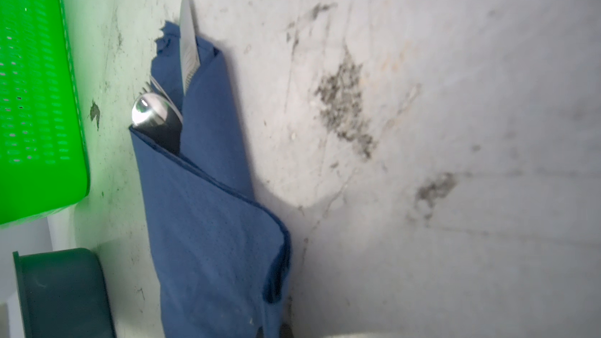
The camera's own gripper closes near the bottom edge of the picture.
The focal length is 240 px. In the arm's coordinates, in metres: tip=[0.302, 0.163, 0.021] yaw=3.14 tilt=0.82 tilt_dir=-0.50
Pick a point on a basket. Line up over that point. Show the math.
Basket: pixel (8, 149)
Where the gripper would land: (280, 329)
Gap right in the image ≈ -0.257 m
Gap up in the image ≈ 0.078 m
Image right, in the arm's axes = (cos(yaw), sin(yaw)) = (cos(3.14), sin(3.14)) = (-1.000, 0.002)
Image up, in the arm's axes = (-sin(yaw), cos(yaw)) = (-0.002, -1.000)
Move = gap right × image right + gap up × image up = -0.257 × (-1.000, 0.002) + 0.078 × (-0.002, -1.000) = (0.257, -0.079) m
New position = tip + move = (0.302, 0.163) + (0.257, -0.079) = (0.559, 0.084) m
Distance to move = √(0.257² + (-0.079)²) = 0.269 m
Lined up already (within 0.02 m)? 0.269 ≥ 0.02, so no
